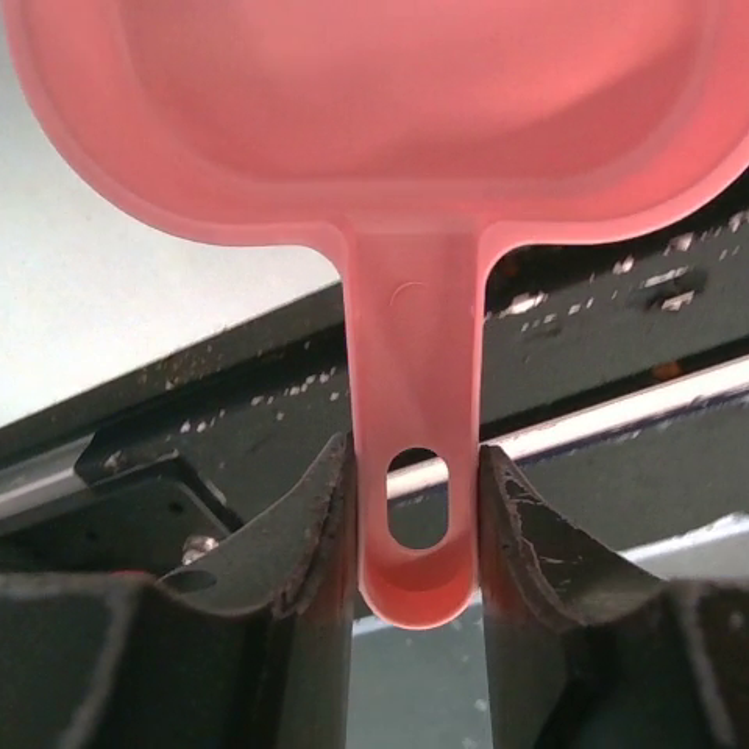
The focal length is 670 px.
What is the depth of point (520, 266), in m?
0.201
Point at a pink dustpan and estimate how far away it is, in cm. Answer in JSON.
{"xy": [400, 133], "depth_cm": 14.3}
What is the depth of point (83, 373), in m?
0.224
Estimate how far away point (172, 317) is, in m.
0.211
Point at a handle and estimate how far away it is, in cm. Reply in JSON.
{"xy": [414, 273], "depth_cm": 12.4}
